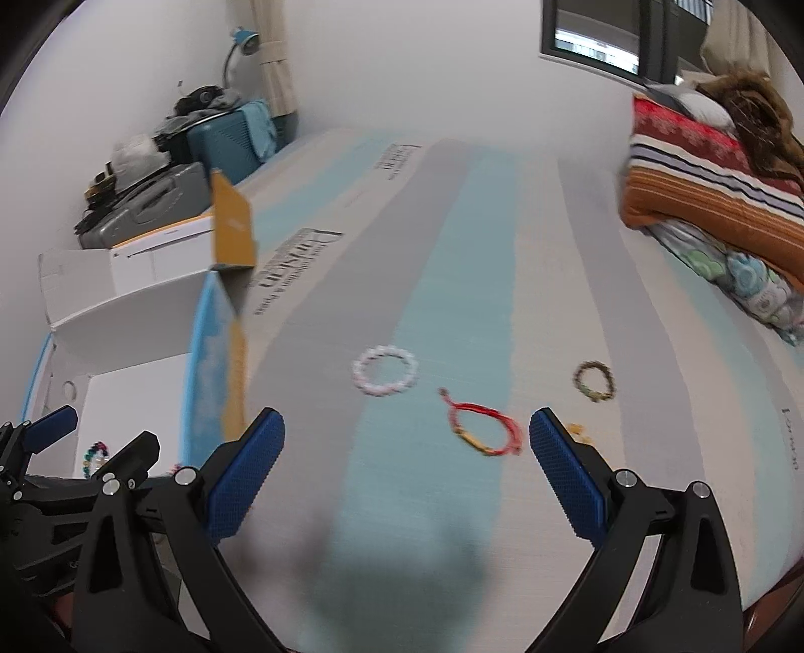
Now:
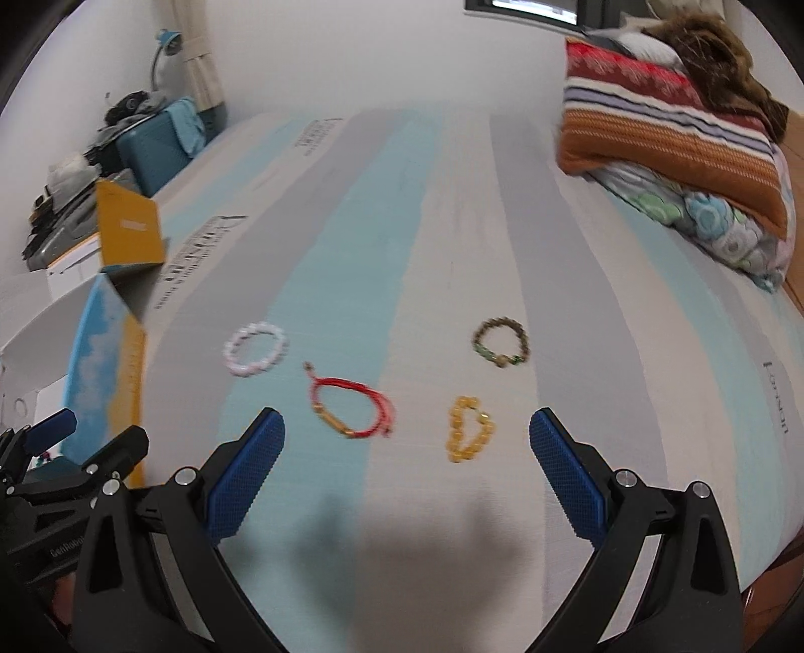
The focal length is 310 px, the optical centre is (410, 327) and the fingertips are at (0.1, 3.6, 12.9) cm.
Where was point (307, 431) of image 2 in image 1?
[448, 449]
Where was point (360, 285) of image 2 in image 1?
[477, 321]
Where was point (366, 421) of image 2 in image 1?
[500, 441]
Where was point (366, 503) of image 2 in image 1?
[502, 513]
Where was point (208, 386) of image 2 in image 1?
[337, 403]
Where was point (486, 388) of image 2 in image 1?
[587, 418]
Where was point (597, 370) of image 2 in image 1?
[660, 408]
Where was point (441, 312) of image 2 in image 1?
[548, 352]
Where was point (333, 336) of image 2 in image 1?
[462, 366]
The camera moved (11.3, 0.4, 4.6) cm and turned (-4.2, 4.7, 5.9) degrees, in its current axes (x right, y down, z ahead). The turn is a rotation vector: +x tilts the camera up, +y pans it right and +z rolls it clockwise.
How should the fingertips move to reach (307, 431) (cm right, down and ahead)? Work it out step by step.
In image 1: (448, 449)
Lens distortion: too large to triangulate
Estimated depth ≈ 24.8 cm
Right of the camera ≈ -9.0 cm
Down from the camera ≈ 9.0 cm
From the fingertips = (right, down, depth) - fingertips = (-9.0, 9.0, 24.8) - (0.1, 3.6, 12.9) = (-9.1, 5.4, 11.9) cm
Between the fingers? no
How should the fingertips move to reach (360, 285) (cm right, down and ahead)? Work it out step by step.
In image 1: (477, 321)
Lens distortion: small
Without the rotation = (477, 321) rotated by (4.2, -4.7, -5.9) degrees = (449, 293)
Disparity in x = 449 - 360 = 89 px
Pixels from centre = 449 - 410 = 39 px
Depth = (focal length * move right - pixels from centre * move ahead) / disparity = (310 * 11.3 - 39 * 4.6) / 89 = (3503 - 179.4) / 89 = 3323.6 / 89 = 37.3 cm
Right of the camera ≈ -6.1 cm
Down from the camera ≈ -5.2 cm
From the fingertips = (right, down, depth) - fingertips = (-6.1, -5.2, 37.3) - (0.1, 3.6, 12.9) = (-6.2, -8.8, 24.4) cm
Between the fingers? no
